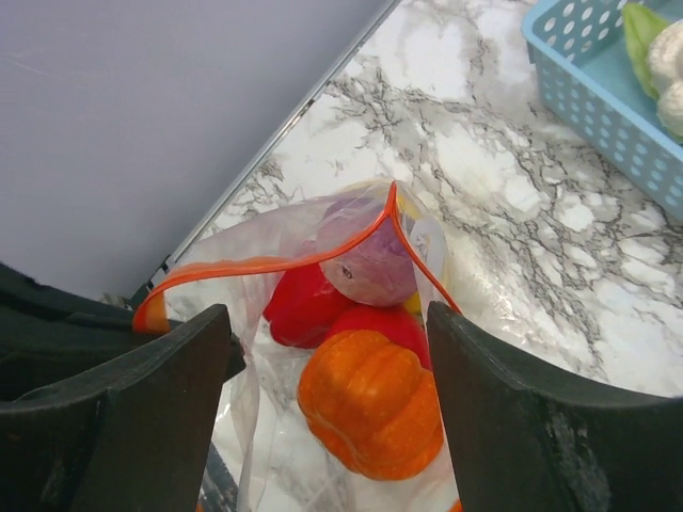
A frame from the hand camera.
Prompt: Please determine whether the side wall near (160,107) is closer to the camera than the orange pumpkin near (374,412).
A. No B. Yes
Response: A

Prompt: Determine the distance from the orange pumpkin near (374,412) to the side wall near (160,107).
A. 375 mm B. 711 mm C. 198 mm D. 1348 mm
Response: A

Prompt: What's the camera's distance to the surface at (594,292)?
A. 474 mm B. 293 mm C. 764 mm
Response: B

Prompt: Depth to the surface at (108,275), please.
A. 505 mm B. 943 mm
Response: A

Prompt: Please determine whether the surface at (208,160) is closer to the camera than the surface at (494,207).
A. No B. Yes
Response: A

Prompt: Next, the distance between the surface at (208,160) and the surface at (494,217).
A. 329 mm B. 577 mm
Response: A

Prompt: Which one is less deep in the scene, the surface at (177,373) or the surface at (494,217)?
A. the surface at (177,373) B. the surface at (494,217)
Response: A

